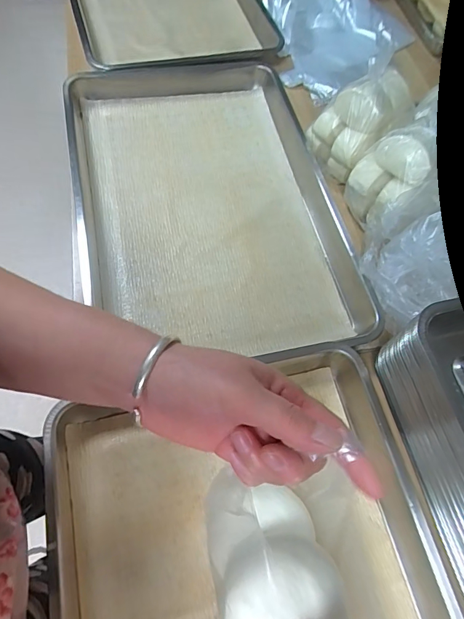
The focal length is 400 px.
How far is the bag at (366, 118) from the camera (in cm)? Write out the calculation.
Opposite edges: (318, 161), (403, 78)
Real span ~ 19.9 cm
Span in pixels = sqrt((403 - 318)**2 + (161 - 78)**2) = 119 px
Distance = focal length * real span / span in pixels = 400 * 19.9 / 119 = 66.9 cm
